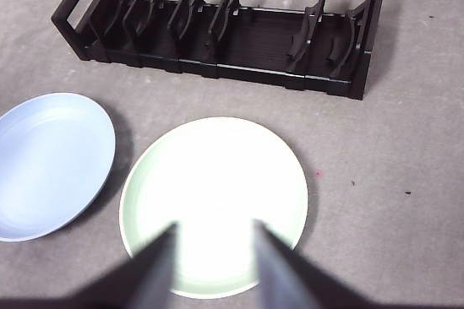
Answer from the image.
### If you faced the camera, which of your ears, right or left, would be farther from the blue plate seen at (40, 165)?
left

### Would the blue plate seen at (40, 165) mostly fit inside a crop of the image's right half?
no

